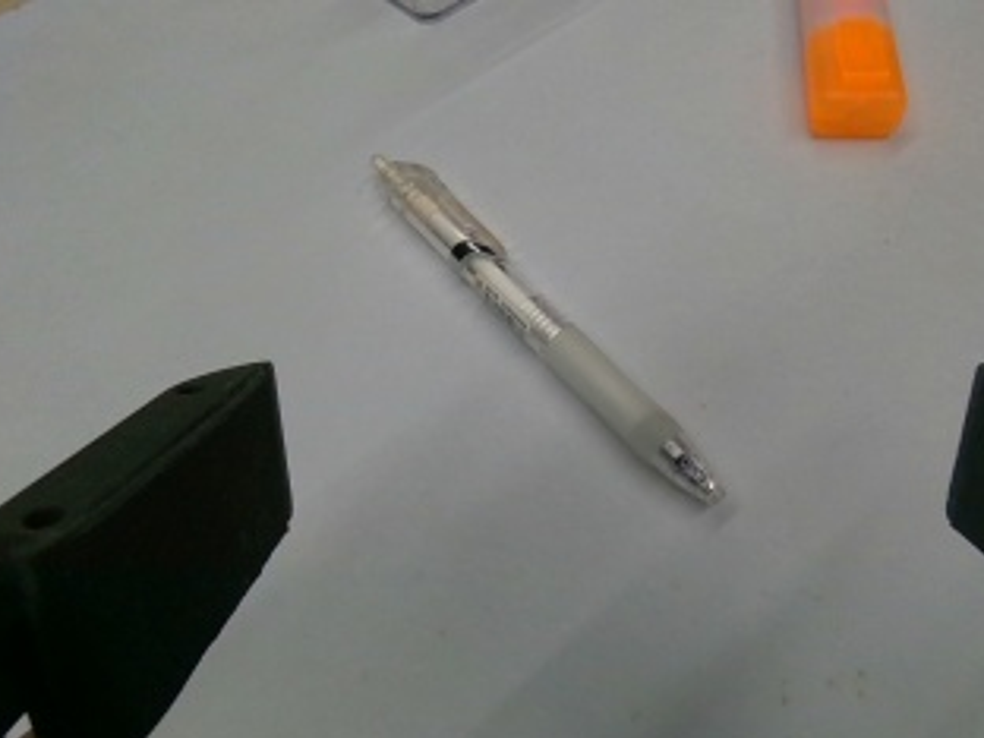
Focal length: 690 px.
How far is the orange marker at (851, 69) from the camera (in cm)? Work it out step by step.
Actual span: about 2.9 cm
Edges: (802, 69), (903, 69)
Apparent span = 903 - 802 = 101 px
Distance = focal length * actual span / apparent span = 690 * 2.9 / 101 = 19.8 cm
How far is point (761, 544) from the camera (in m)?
0.15
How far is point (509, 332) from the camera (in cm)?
18.5
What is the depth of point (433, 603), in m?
0.15
